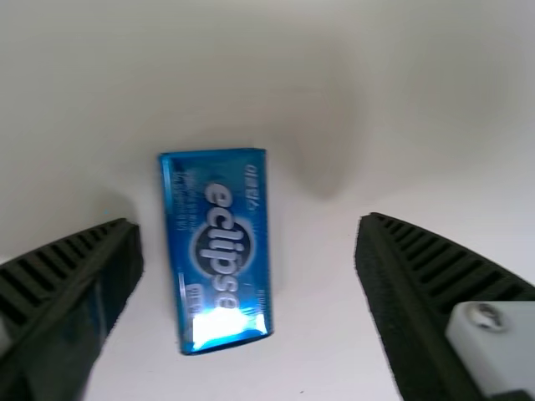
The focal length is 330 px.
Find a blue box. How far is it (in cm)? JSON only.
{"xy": [214, 188], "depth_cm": 11.1}
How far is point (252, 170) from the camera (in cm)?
11.4
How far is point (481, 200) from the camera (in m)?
0.165
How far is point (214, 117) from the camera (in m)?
0.117
